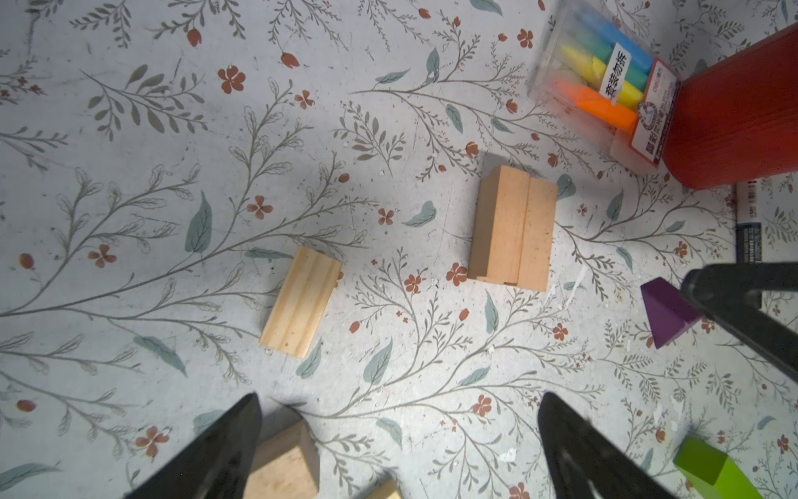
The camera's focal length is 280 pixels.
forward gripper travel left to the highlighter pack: 0.208m
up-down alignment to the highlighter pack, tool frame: up by 0.100m
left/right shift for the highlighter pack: right by 0.178m
